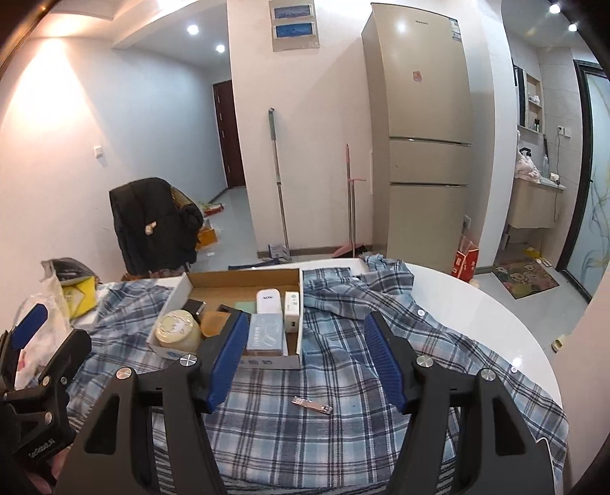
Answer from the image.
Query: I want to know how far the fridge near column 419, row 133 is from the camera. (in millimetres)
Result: The depth is 992 millimetres.
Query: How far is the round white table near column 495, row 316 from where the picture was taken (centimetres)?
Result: About 31.2 centimetres.
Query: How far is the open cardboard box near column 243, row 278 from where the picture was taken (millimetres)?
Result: The depth is 437 millimetres.
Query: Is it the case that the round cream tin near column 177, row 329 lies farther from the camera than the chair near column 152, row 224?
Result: No
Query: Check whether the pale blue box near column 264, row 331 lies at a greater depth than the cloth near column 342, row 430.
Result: Yes
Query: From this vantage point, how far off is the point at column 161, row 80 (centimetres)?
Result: 192.5 centimetres, roughly.
